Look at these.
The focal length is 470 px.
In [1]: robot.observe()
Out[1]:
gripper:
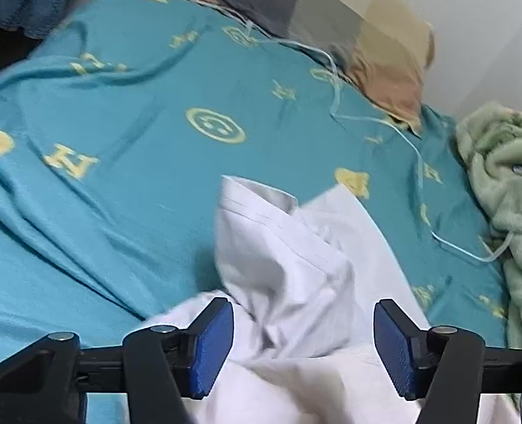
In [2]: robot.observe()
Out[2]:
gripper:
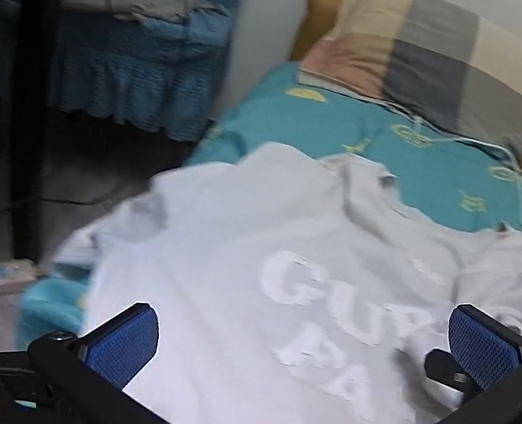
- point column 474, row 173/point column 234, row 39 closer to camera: point column 474, row 173
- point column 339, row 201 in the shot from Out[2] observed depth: 469 mm
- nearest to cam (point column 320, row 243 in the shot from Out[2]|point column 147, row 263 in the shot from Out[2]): point column 147, row 263 in the shot from Out[2]
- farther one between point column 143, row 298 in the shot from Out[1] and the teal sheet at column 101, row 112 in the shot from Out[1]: the teal sheet at column 101, row 112 in the shot from Out[1]
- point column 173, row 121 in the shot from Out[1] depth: 518 mm
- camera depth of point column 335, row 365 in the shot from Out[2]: 301 mm
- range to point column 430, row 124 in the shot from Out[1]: 1091 mm
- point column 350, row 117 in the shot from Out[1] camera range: 820 mm
